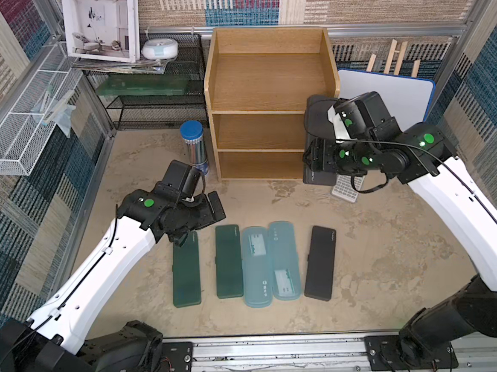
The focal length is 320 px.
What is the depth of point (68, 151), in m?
1.01
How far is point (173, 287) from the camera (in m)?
0.83
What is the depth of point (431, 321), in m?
0.59
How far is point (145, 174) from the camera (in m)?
1.10
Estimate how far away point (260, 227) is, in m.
0.96
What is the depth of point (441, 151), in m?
0.46
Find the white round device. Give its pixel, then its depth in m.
(153, 49), 0.873 m
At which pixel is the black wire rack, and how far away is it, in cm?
(178, 96), 95.9 cm
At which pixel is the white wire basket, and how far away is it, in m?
(11, 150), 0.707 m
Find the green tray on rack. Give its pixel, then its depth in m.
(115, 85), 1.008 m
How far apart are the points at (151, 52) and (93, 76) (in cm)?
34.0
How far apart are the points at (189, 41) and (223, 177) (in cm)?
43.3
